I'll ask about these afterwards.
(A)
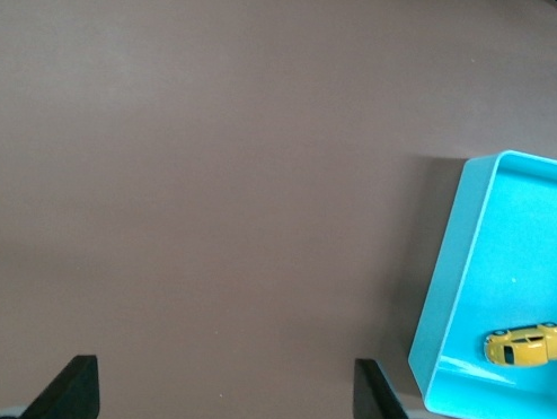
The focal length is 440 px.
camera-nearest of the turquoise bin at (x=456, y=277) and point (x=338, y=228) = turquoise bin at (x=456, y=277)
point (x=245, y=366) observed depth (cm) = 62.3
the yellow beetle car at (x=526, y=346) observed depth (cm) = 59.4
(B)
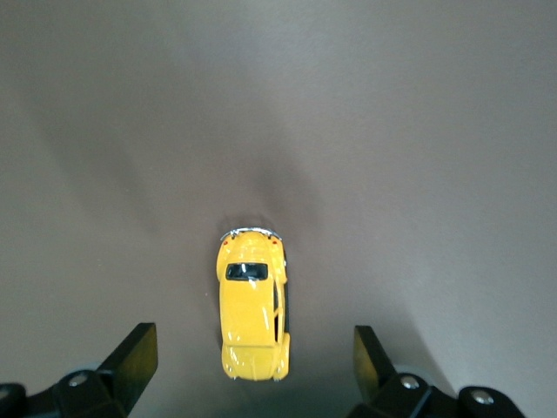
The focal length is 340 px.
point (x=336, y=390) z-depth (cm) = 24.8
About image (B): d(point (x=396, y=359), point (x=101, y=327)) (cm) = 22.1
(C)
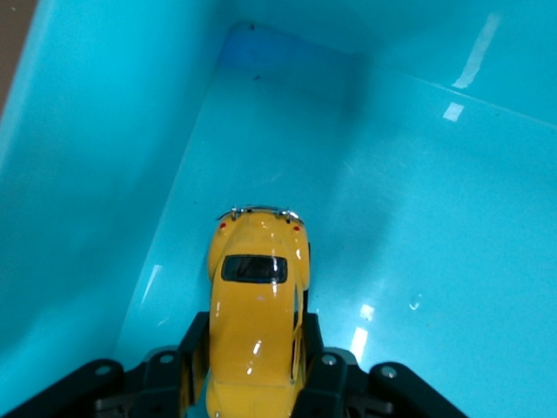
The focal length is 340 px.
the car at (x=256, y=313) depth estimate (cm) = 13.9
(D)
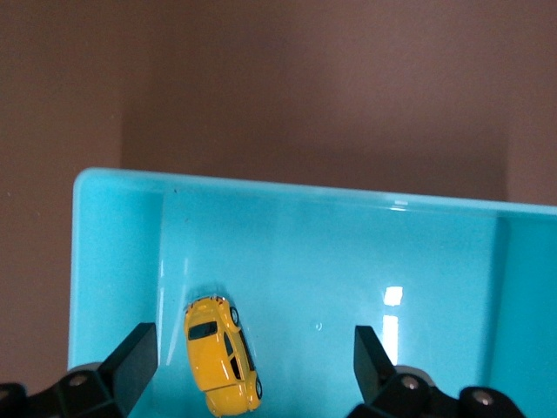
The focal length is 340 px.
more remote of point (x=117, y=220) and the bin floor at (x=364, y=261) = bin floor at (x=364, y=261)
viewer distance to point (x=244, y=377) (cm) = 28.1
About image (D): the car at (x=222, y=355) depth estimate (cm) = 27.7
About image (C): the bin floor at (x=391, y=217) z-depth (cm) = 18.4
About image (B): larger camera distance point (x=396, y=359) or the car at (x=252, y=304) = point (x=396, y=359)
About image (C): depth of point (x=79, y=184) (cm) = 12.4
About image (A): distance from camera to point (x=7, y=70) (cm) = 57.0
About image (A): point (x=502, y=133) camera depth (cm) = 59.1
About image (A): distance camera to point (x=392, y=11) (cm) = 57.0
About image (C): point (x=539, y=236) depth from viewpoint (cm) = 17.7
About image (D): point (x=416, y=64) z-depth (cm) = 27.4
